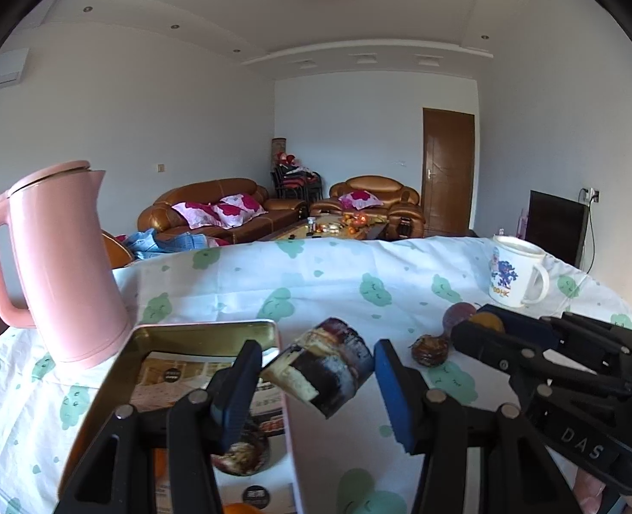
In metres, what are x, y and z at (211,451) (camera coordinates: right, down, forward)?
(-0.032, 0.058, 0.058)

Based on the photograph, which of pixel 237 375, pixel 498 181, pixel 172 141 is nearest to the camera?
pixel 237 375

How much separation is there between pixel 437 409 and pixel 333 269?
330mm

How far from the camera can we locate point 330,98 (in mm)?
3941

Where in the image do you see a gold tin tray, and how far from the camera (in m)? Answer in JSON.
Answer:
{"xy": [205, 333], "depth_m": 0.229}

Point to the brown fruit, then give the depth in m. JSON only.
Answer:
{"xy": [429, 350], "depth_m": 0.228}

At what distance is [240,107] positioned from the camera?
11.385 feet

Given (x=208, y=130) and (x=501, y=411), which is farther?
(x=208, y=130)

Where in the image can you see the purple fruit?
(460, 315)

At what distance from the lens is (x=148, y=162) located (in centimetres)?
221.9

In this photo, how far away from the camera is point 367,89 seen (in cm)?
371.7

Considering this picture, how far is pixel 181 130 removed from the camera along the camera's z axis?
8.382 feet

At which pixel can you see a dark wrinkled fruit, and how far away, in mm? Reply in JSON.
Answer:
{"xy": [239, 456], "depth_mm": 116}

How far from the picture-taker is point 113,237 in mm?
979

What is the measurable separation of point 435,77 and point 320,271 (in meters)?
4.63

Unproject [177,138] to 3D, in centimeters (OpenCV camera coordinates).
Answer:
(-159.2, -140.1, 251.8)

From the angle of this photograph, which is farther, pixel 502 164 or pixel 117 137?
pixel 502 164

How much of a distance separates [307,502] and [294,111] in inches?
195.06

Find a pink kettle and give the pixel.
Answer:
(63,264)

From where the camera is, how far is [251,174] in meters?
3.93

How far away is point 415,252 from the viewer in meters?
0.42

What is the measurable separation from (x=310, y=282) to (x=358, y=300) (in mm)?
74
